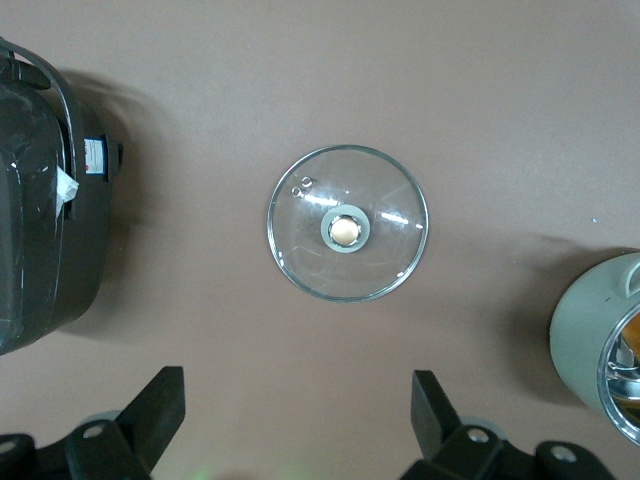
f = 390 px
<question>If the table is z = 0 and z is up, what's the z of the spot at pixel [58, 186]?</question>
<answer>15.5 centimeters</answer>
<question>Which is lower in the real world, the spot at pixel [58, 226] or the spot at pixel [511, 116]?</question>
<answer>The spot at pixel [511, 116]</answer>
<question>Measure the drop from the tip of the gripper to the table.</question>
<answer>43.4 centimeters</answer>
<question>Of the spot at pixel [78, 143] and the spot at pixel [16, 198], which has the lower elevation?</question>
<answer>The spot at pixel [78, 143]</answer>
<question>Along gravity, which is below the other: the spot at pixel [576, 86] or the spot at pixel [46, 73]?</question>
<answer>The spot at pixel [576, 86]</answer>
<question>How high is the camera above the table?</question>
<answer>58.4 centimeters</answer>
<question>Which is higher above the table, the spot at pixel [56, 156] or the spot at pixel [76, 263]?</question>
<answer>The spot at pixel [56, 156]</answer>
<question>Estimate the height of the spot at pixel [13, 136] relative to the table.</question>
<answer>17.4 centimeters</answer>
